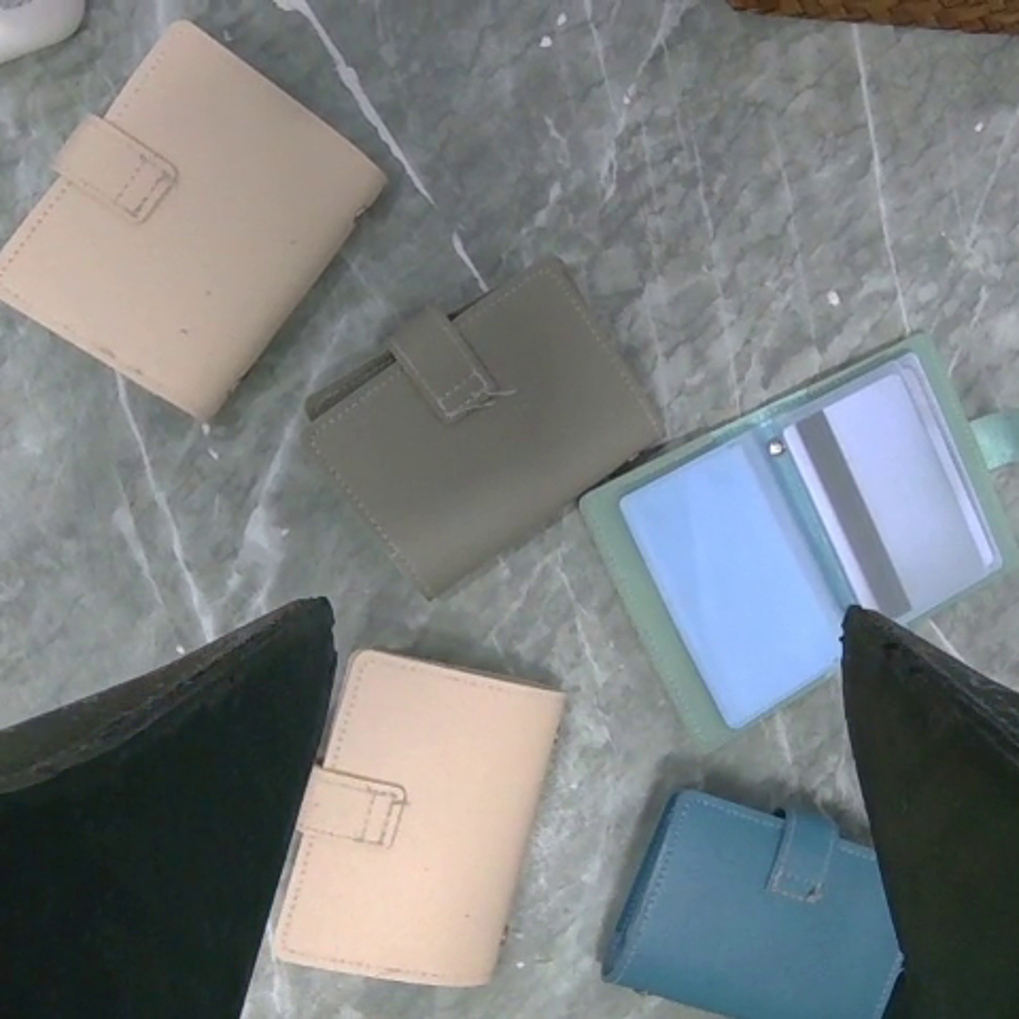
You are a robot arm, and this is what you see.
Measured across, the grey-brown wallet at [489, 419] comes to one hundred two millimetres.
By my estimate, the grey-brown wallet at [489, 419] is three hundred ten millimetres from the camera.
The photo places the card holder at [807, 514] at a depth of three hundred forty-seven millimetres.
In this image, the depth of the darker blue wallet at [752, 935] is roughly three hundred thirty-one millimetres.
